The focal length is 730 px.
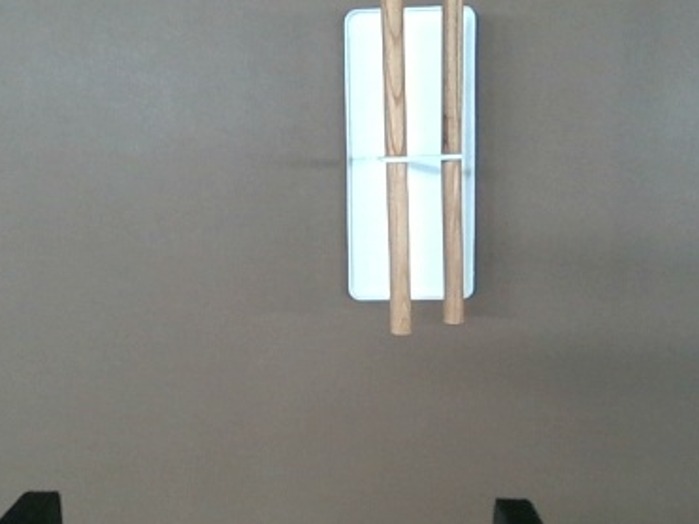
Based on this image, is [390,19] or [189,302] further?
[189,302]

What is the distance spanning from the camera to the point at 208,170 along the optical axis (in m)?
0.62

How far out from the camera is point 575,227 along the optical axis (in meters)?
0.62

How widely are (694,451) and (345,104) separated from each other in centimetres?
42.8

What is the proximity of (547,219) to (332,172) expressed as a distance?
186 mm

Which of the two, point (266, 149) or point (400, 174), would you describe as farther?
point (266, 149)

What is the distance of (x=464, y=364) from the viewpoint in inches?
25.29

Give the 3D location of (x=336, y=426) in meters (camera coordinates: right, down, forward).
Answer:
(-0.012, 0.148, 0.654)

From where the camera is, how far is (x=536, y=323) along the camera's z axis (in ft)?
2.08

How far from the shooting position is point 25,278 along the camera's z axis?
64.2 cm

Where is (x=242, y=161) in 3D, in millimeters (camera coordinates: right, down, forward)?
(-92, -86, 623)

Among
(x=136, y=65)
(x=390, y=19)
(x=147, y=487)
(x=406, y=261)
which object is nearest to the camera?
(x=390, y=19)

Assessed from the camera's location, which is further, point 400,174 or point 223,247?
point 223,247

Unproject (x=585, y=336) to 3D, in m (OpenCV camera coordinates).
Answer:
(0.202, 0.064, 0.635)

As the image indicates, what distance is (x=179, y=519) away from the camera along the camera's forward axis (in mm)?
670

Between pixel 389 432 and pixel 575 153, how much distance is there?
28.9cm

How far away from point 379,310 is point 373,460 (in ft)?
0.45

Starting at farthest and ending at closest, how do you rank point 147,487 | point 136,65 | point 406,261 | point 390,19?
point 147,487 → point 136,65 → point 406,261 → point 390,19

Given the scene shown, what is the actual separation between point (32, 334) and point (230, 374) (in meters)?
0.18

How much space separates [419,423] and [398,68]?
318 millimetres

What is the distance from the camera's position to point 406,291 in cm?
51.6

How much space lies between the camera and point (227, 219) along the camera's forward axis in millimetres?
630

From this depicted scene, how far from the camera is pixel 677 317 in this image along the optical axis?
631 millimetres
